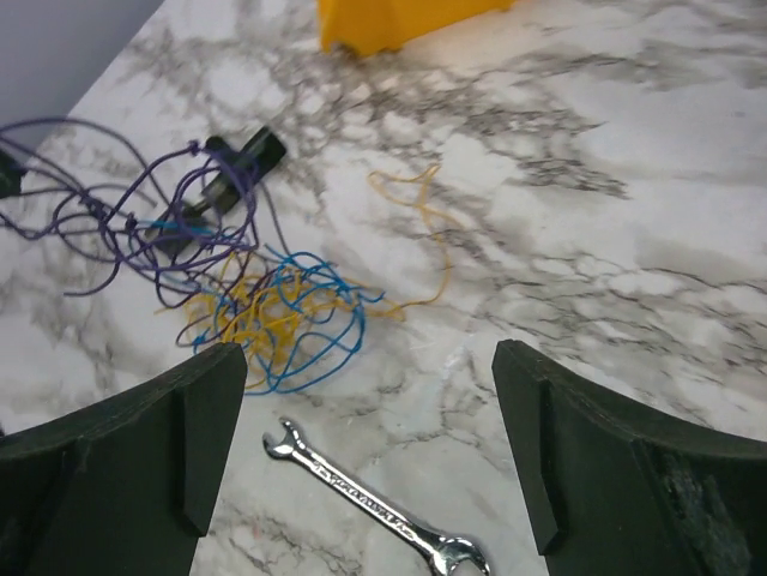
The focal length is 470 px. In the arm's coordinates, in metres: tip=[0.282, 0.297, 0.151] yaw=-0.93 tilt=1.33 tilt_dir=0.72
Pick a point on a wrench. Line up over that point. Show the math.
Wrench: pixel (444, 551)
Where the gripper would land: (450, 422)
Error right in the image ≈ -0.008 m
Error up in the image ≈ -0.064 m
Image right, in the arm's axes = (cos(yaw), sin(yaw)) = (cos(-0.93), sin(-0.93)) = (0.598, -0.802)
Image up, in the arm's axes = (-sin(yaw), cos(yaw)) = (0.802, 0.598)
Move = error right * image right + error up * image up = -0.008 * (0.598, -0.802) + (-0.064) * (0.802, 0.598) = (-0.056, -0.032) m
New position = tip + move = (0.282, 0.297) + (-0.056, -0.032) = (0.226, 0.265) m
Distance to move = sqrt((-0.056)^2 + (-0.032)^2) = 0.064 m
Lined up before the move (within 0.02 m)? 0.064 >= 0.02, so no
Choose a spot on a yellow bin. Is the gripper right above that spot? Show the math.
Yellow bin: pixel (372, 27)
Where the gripper would land: (450, 422)
Error right in the image ≈ -0.034 m
Error up in the image ≈ 0.296 m
Image right, in the arm's axes = (cos(yaw), sin(yaw)) = (cos(-0.93), sin(-0.93)) = (0.598, -0.802)
Image up, in the arm's axes = (-sin(yaw), cos(yaw)) = (0.802, 0.598)
Move = error right * image right + error up * image up = -0.034 * (0.598, -0.802) + 0.296 * (0.802, 0.598) = (0.217, 0.204) m
New position = tip + move = (0.282, 0.297) + (0.217, 0.204) = (0.499, 0.501) m
Distance to move = sqrt(0.217^2 + 0.204^2) = 0.298 m
Lined up (within 0.02 m)? 0.298 >= 0.02, so no
